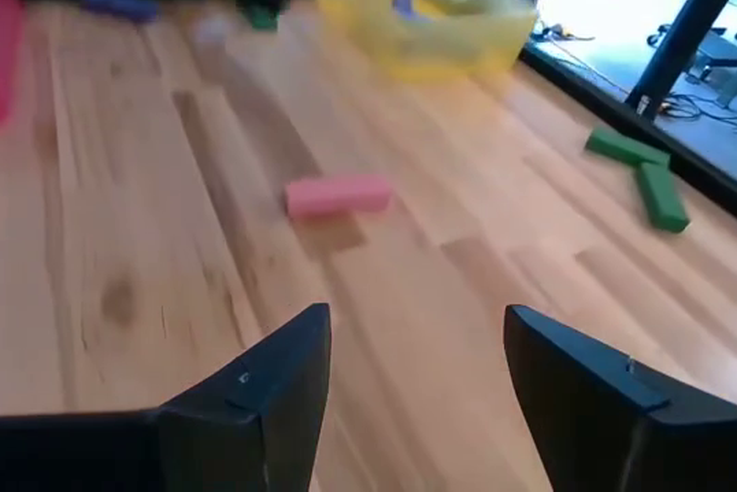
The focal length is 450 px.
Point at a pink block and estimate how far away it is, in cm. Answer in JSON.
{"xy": [355, 192], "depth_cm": 31.8}
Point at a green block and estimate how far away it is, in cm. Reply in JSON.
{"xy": [669, 218], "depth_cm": 35.7}
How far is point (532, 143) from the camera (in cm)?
42.8
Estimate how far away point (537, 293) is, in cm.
29.7
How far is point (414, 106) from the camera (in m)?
0.445
